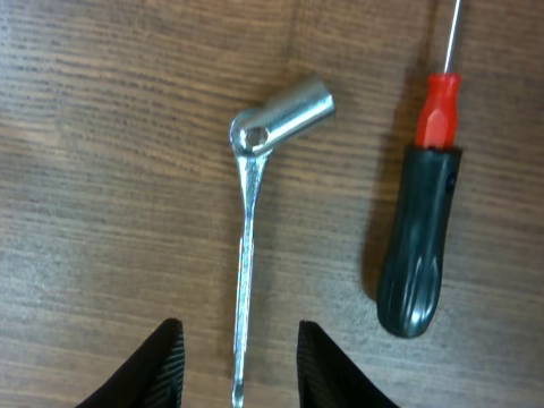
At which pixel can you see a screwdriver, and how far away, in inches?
(421, 249), 5 in
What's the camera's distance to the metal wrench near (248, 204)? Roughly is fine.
Approximately 6 in.
